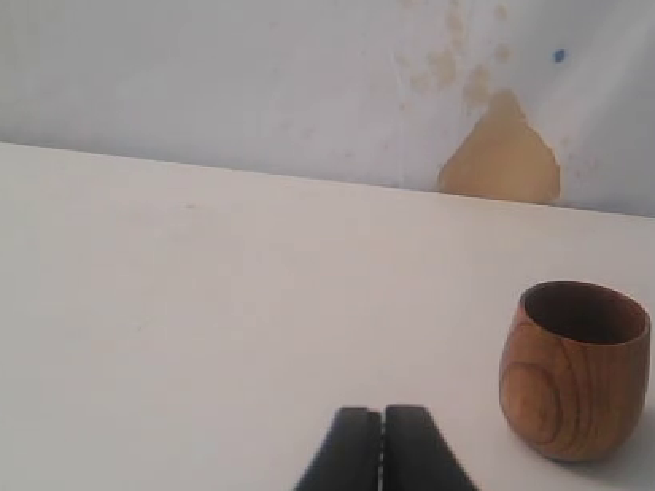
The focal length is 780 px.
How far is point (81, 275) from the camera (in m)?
0.472
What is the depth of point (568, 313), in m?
0.358
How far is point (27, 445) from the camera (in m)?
0.335
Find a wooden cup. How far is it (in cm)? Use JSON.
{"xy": [577, 347], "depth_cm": 30.4}
